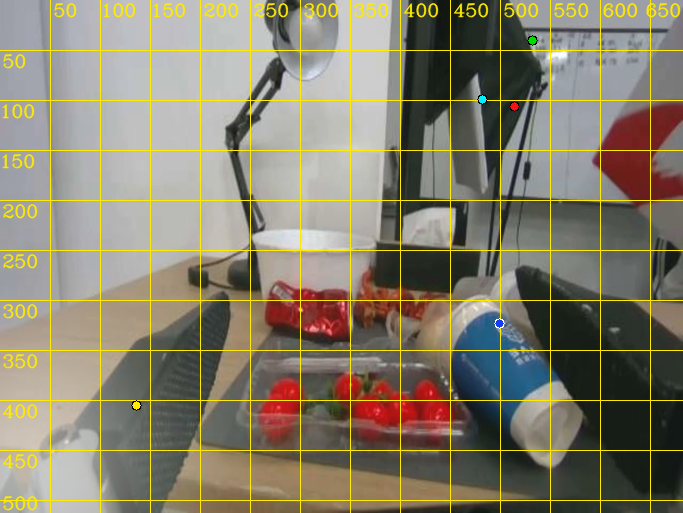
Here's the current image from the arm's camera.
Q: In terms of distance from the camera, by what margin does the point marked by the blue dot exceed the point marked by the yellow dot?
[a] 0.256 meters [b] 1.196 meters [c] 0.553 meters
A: [a]
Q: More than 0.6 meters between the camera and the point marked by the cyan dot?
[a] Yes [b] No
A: [a]
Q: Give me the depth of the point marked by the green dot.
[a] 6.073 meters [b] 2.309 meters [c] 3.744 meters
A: [b]
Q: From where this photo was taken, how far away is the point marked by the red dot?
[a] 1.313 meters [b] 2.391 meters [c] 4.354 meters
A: [a]
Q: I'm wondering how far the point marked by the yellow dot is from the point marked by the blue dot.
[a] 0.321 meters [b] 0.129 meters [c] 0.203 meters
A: [a]
